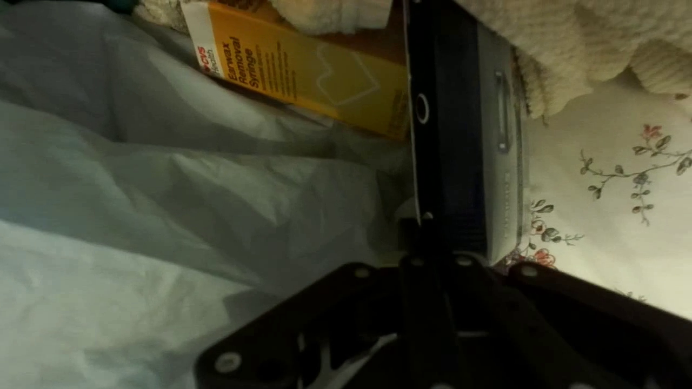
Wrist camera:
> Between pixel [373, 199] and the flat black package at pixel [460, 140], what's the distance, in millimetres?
around 61 millimetres
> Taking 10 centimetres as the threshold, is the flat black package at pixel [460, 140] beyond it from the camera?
yes
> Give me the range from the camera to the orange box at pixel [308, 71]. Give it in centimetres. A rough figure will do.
around 20 centimetres
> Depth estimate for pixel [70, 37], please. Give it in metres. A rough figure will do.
around 0.22 metres
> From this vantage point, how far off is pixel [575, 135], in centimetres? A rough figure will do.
around 25 centimetres
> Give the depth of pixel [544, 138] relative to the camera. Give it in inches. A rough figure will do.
around 10 inches
